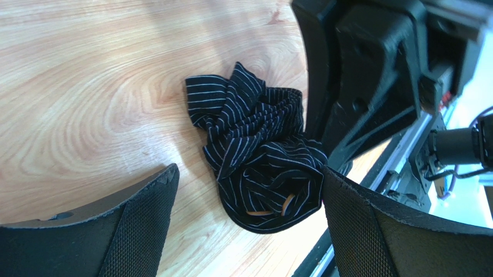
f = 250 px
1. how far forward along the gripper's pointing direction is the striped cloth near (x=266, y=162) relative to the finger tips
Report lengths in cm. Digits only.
0.9
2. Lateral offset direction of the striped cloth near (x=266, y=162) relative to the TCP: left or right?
right
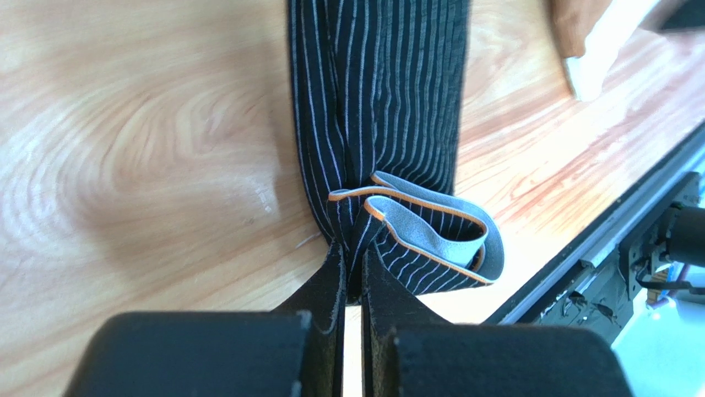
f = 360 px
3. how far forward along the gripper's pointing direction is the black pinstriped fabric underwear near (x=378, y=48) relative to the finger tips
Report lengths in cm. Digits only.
6.5
